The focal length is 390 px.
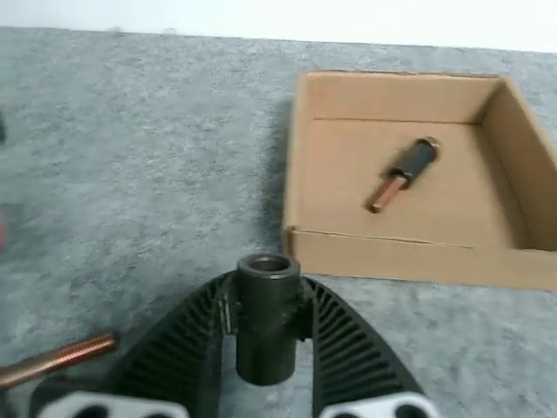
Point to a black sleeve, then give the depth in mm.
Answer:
(263, 318), 109 mm

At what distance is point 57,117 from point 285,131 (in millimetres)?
193

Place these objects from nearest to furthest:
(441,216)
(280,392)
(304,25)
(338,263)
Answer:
1. (280,392)
2. (338,263)
3. (441,216)
4. (304,25)

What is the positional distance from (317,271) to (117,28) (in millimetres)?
385

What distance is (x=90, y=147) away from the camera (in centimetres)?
30.4

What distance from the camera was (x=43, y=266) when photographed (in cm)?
23.0

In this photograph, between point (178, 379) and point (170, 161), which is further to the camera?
point (170, 161)

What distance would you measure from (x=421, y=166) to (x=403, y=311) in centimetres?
10.3

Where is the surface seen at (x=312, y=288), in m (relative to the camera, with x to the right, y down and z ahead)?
(0.007, 0.024, 0.119)

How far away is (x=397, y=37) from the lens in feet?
1.33

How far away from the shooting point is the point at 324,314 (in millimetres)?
106

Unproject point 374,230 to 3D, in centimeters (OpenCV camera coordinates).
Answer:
(5.3, 1.3, 24.2)

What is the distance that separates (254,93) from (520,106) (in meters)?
0.21

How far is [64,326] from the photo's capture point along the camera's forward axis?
0.671ft

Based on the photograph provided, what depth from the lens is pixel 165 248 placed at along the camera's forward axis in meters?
0.24

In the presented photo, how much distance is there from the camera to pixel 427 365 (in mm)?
189

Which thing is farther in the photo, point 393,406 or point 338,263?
point 338,263

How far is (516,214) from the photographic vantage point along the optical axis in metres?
0.25
